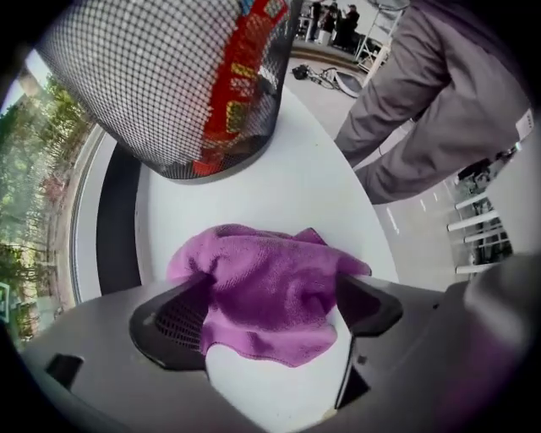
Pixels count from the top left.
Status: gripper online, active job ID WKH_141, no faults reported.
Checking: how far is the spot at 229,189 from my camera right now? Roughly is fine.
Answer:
About 6 inches
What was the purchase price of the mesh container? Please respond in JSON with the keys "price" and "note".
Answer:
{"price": null, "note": "The price cannot be determined from the photo."}
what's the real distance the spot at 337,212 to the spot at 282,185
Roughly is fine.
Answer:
About 3 inches
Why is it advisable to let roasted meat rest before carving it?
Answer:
Resting allows the juices to redistribute, so that less liquid is lost when the meat is carved.
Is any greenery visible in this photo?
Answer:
Yes, on the left.
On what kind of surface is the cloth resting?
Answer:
The cloth is resting on a smooth white surface with a curved edge.
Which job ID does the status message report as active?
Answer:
The active job ID is WKH_141.
